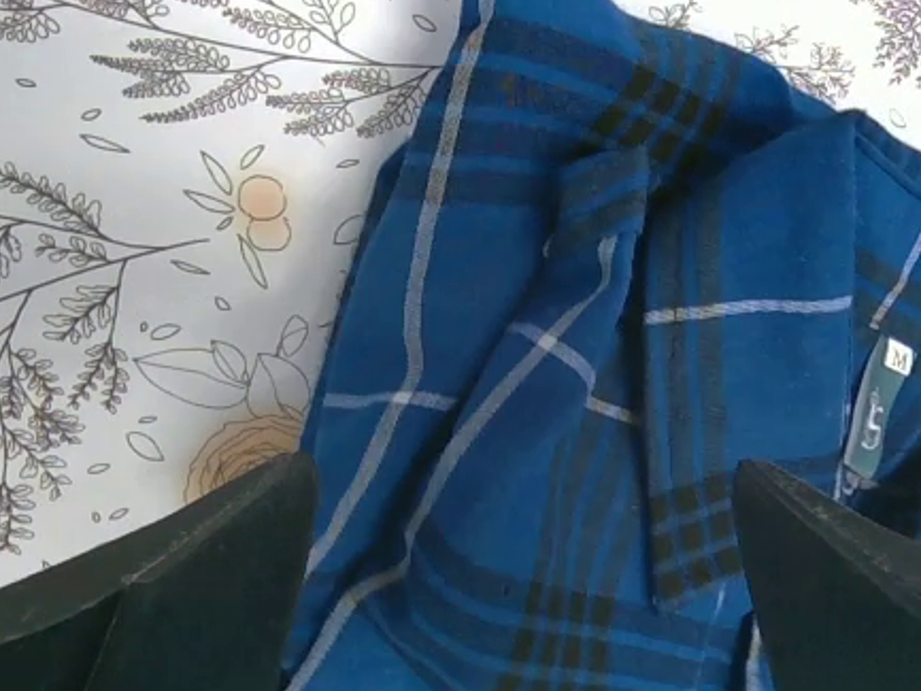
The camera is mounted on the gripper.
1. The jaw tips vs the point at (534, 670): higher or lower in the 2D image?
higher
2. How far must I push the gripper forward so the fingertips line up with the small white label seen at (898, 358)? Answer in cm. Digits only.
7.2
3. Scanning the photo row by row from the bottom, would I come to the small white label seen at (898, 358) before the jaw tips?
no
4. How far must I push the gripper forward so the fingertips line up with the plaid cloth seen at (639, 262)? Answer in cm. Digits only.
6.9
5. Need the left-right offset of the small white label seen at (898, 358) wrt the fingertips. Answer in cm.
10.4 to the right
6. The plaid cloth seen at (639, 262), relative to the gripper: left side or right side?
right
